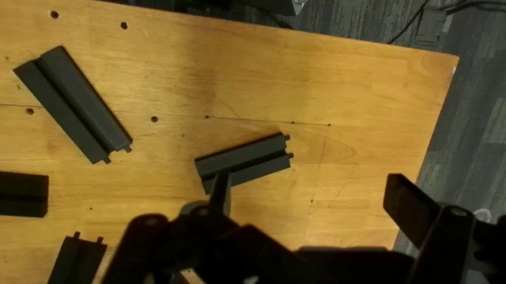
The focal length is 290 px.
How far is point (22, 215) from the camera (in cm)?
42.6
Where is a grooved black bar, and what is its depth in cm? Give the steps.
Position in the image: (23, 187)
Edge pixels: (22, 216), (24, 173)
Size in pixels = √((24 − 22)² + (216 − 173)²) = 43 px
Actual size ≈ 6.4 cm
Distance = focal length × actual size / size in pixels = 290 × 6.4 / 43 = 43.2 cm
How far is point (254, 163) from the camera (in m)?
0.494
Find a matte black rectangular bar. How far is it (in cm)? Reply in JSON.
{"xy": [29, 73], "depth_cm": 36.9}
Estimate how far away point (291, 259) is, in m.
0.082
